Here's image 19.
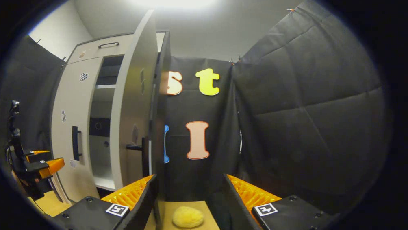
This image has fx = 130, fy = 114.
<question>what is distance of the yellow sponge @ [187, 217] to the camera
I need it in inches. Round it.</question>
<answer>17</answer>
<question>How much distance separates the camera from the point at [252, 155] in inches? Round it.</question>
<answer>28</answer>
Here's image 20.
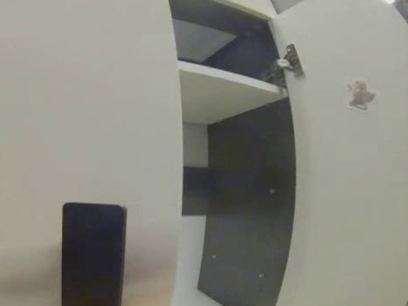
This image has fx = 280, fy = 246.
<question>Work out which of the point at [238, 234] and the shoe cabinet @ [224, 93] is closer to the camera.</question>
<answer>shoe cabinet @ [224, 93]</answer>
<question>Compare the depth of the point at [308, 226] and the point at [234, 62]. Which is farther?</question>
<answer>point at [234, 62]</answer>
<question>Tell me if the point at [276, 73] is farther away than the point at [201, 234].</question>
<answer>No</answer>
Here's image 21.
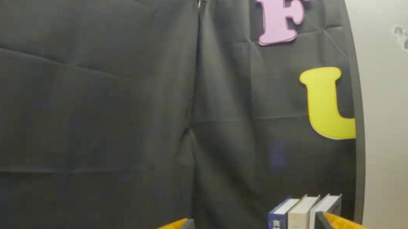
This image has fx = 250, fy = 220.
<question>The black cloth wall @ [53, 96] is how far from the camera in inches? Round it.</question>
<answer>30</answer>
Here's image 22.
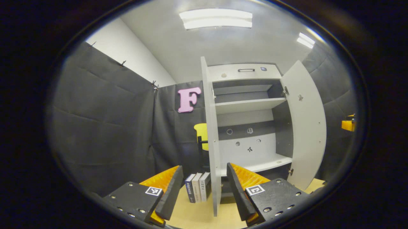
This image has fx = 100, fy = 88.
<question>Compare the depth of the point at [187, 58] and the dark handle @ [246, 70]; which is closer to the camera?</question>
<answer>dark handle @ [246, 70]</answer>
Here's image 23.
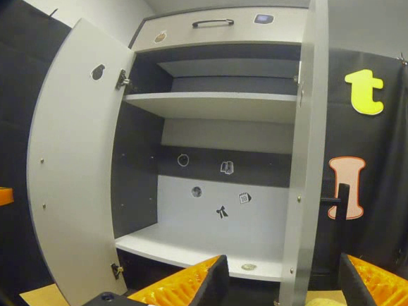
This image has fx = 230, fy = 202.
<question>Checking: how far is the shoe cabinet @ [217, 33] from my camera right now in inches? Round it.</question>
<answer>20</answer>
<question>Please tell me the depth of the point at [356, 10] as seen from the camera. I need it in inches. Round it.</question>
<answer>32</answer>
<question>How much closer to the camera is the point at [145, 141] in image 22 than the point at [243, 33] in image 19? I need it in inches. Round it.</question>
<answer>8</answer>
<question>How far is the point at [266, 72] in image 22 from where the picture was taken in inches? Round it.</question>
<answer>22</answer>
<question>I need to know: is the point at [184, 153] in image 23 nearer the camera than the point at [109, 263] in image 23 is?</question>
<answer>No</answer>
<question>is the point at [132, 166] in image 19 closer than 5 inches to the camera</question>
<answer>No</answer>
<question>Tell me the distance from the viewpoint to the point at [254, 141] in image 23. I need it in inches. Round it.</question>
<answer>27</answer>
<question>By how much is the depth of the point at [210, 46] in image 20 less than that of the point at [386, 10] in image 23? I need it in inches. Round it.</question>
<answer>6</answer>
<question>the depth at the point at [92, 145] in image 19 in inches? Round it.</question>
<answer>20</answer>
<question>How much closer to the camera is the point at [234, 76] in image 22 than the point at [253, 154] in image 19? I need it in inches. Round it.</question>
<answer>4</answer>
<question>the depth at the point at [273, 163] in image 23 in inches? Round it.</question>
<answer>26</answer>
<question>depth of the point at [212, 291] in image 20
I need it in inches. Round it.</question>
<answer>23</answer>
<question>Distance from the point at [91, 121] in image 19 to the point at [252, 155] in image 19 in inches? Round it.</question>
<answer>38</answer>
